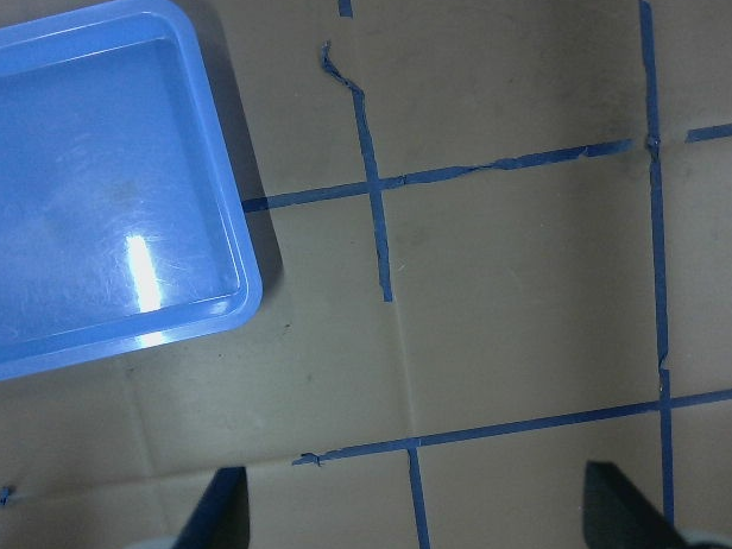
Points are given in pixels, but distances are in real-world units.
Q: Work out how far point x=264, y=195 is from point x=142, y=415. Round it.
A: 0.23 m
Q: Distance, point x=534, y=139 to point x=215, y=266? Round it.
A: 0.29 m
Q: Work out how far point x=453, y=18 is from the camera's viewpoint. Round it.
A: 0.44 m
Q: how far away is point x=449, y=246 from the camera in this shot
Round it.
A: 0.48 m
